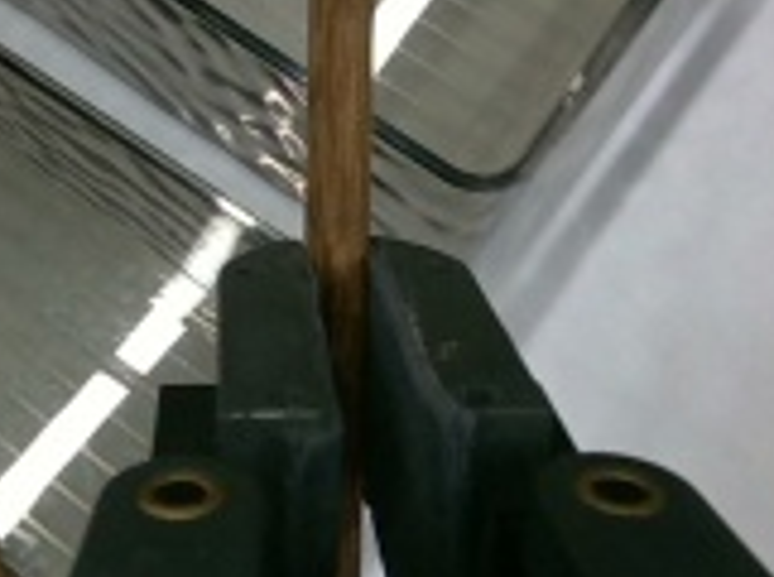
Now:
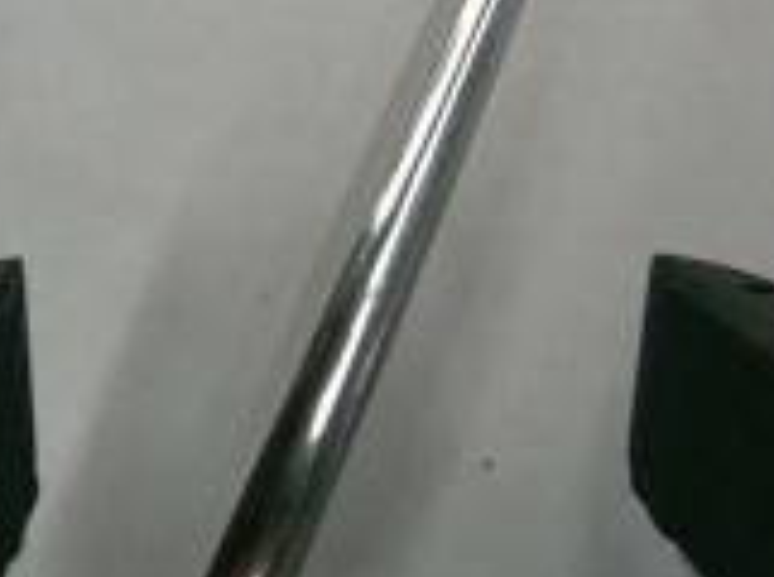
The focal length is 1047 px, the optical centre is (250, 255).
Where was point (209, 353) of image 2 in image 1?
[771, 546]
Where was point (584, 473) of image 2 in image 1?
out of view
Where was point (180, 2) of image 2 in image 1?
out of view
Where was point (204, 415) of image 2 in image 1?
out of view
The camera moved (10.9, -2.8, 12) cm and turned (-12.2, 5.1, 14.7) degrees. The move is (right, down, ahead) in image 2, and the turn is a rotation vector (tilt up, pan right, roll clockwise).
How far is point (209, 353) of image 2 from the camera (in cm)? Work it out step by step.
In image 1: (771, 546)
Lens distortion: small
Corrected for the turn = (771, 546) rotated by (12.2, -5.1, -14.7) degrees = (675, 191)
Shift in x = 675 - 209 = 466 px
Pixels from centre = 675 - 250 = 425 px
Depth = (focal length * move right - pixels from centre * move ahead) / shift = (1047 * 10.9 - 425 * 12) / 466 = (11412.3 - 5100) / 466 = 6312.3 / 466 = 13.5 cm
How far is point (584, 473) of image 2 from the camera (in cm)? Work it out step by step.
In image 1: out of view, so can't triangulate
Estimated depth ≈ 13.3 cm
